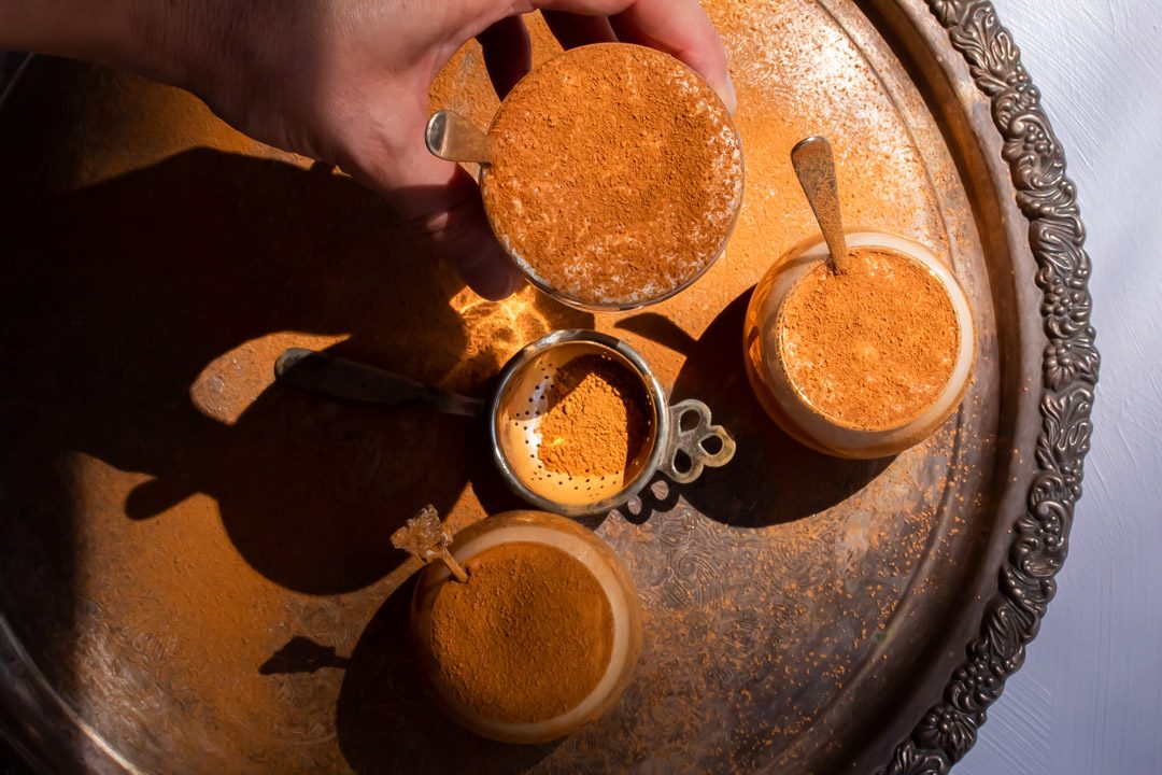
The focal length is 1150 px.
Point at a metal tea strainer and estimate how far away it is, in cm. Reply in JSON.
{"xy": [528, 409], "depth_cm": 41.8}
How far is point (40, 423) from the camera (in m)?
0.43
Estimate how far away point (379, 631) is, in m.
0.42
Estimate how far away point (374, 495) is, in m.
0.42
